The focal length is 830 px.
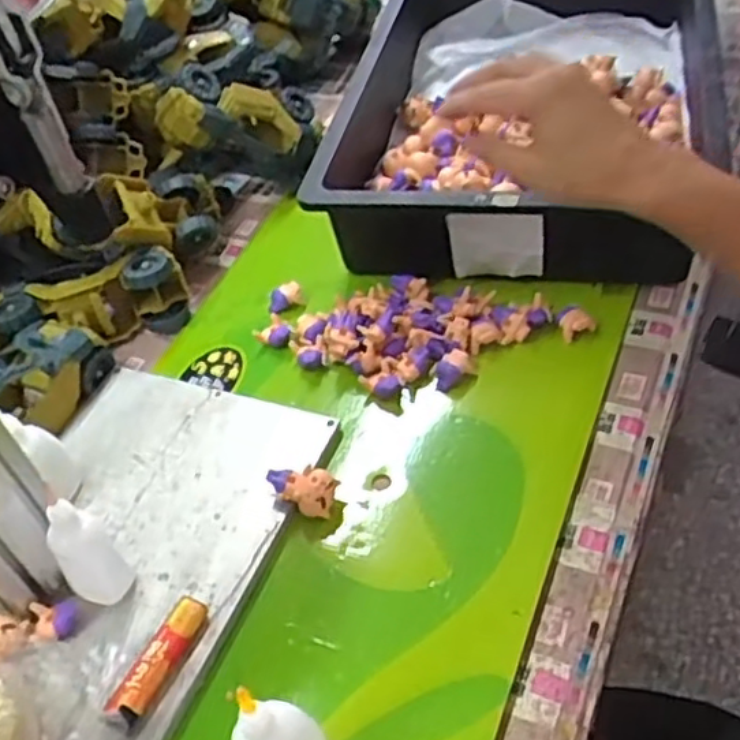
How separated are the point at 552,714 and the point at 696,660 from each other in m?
0.760

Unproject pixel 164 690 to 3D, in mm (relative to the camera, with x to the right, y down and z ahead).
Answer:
(-116, 180, 472)

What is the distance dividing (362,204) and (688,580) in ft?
2.711

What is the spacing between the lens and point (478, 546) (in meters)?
0.515

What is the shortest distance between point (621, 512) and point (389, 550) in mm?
145

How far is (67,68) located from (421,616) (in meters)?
0.537

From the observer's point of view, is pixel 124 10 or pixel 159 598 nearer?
pixel 159 598

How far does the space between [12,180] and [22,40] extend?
0.071 metres

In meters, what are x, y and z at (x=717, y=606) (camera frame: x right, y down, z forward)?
(0.467, 0.318, 1.147)

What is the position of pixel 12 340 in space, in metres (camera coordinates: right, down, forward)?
(-0.278, -0.023, 0.641)

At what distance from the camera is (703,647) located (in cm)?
111.4

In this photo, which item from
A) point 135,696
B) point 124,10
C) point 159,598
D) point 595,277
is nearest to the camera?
point 135,696

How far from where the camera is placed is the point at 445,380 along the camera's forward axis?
0.605m

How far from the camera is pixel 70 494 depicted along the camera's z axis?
0.584 metres

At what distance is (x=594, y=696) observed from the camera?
18.00 inches

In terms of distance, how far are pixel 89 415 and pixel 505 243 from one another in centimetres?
34.3

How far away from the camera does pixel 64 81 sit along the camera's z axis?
726 mm

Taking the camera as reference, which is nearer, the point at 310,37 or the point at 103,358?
the point at 103,358

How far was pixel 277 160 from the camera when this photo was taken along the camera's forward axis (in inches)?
30.09

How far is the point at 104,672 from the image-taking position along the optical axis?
18.64 inches

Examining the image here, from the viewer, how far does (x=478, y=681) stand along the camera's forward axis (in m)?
0.462

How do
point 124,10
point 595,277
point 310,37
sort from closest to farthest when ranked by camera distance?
point 595,277 < point 124,10 < point 310,37
